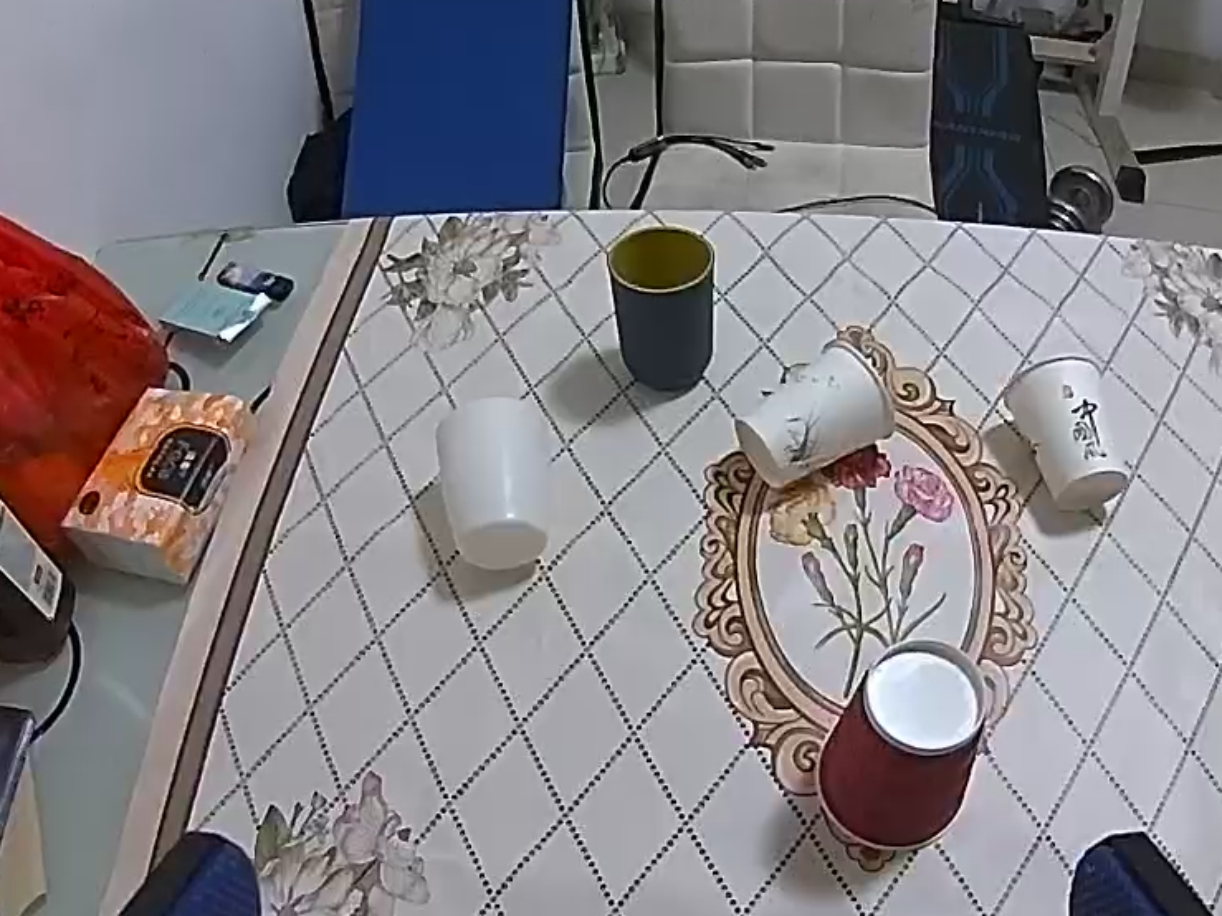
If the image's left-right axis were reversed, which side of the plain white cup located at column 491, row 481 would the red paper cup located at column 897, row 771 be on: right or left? Left.
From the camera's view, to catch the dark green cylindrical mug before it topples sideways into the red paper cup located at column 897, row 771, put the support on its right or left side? Right.
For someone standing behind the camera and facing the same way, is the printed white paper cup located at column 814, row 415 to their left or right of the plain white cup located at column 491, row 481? Right.
